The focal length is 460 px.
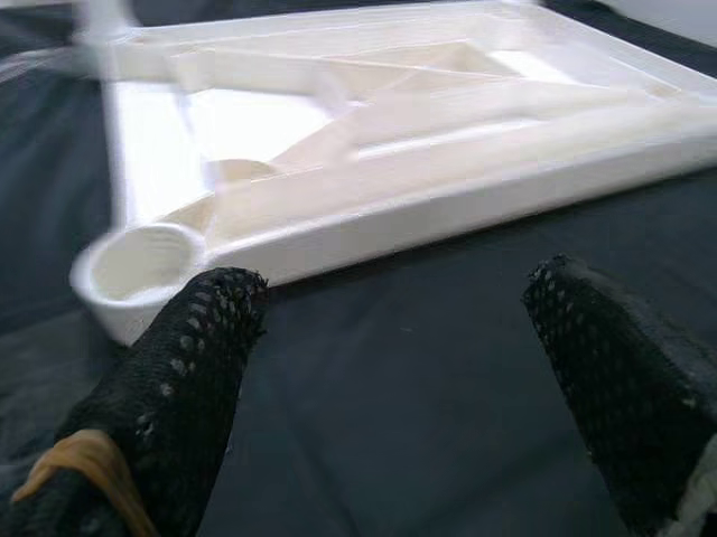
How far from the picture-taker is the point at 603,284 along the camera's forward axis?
80 millimetres

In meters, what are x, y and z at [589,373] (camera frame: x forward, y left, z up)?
(0.076, -0.039, -0.018)

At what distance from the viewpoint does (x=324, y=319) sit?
24.3 cm

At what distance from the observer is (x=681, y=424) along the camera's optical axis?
58 mm

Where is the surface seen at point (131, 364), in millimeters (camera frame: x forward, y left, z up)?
(63, 32, -14)

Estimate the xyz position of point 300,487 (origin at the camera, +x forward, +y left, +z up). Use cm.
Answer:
(18.6, 2.4, -9.1)

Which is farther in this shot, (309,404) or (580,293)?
(309,404)

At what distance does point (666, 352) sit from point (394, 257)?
21.2 cm

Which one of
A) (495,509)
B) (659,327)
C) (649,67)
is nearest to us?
(659,327)

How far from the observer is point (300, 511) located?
179 mm

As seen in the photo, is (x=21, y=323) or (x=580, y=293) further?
(x=21, y=323)

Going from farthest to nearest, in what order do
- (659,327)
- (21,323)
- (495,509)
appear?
(21,323)
(495,509)
(659,327)

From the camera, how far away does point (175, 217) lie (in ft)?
0.745

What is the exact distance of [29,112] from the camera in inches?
16.19

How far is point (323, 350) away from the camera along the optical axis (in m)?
0.232

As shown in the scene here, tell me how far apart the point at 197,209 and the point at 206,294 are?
0.167 m

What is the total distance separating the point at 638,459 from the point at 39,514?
7.6 cm

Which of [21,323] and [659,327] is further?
[21,323]

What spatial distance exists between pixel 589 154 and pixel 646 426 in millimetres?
267

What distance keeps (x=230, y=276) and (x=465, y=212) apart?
0.653 feet

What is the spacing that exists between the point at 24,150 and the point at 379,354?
1.119ft

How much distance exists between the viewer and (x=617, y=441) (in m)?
0.069

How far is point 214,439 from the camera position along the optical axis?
0.072 metres
